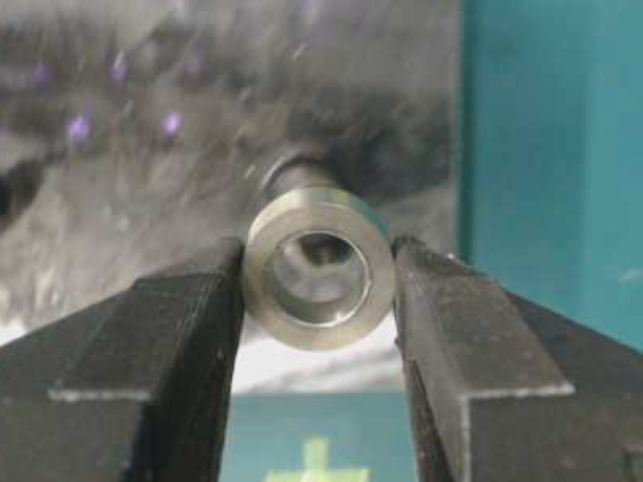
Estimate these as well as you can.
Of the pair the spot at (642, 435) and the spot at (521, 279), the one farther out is the spot at (521, 279).
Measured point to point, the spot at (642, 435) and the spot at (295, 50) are 157 mm apart.
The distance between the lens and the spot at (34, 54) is 220 mm.
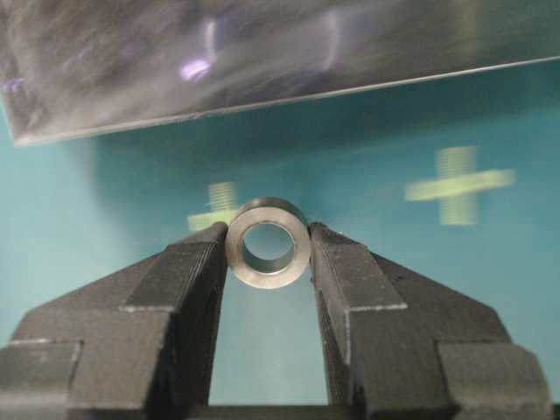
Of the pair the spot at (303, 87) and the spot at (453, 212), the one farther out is the spot at (453, 212).
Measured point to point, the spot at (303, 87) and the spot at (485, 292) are 98 mm apart.
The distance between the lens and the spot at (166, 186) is 176 mm.
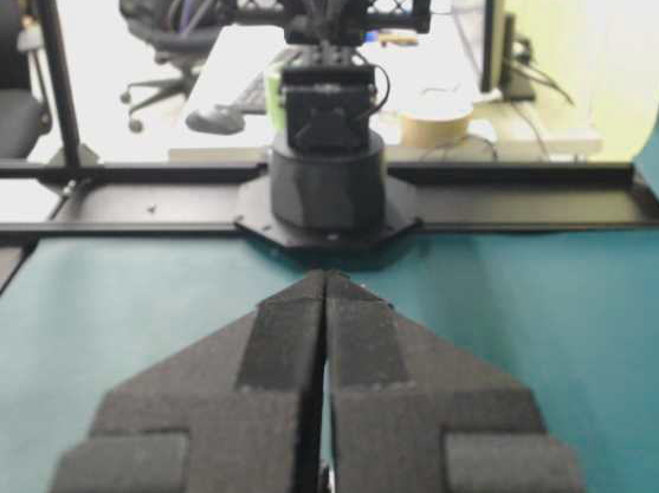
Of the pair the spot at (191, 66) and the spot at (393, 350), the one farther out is the spot at (191, 66).
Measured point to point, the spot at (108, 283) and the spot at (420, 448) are 575 mm apart.
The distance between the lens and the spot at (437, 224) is 700 mm.
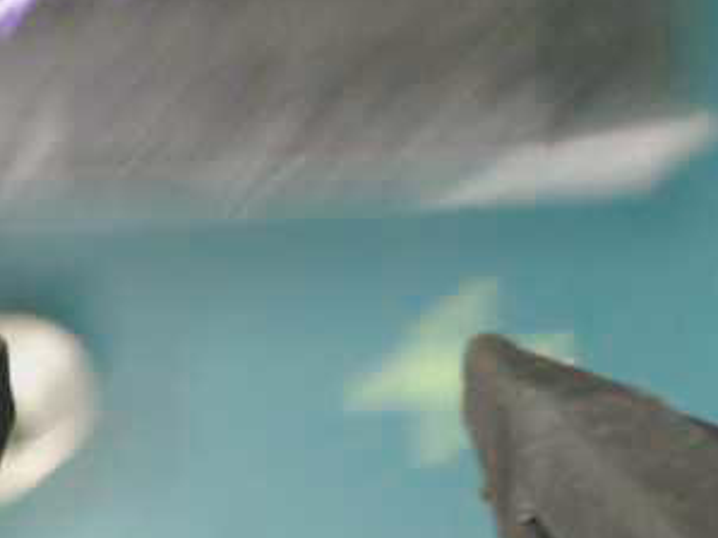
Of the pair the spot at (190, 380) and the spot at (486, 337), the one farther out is the spot at (190, 380).
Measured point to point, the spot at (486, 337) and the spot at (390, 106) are 57 mm apart.
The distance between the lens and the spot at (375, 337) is 232 mm.
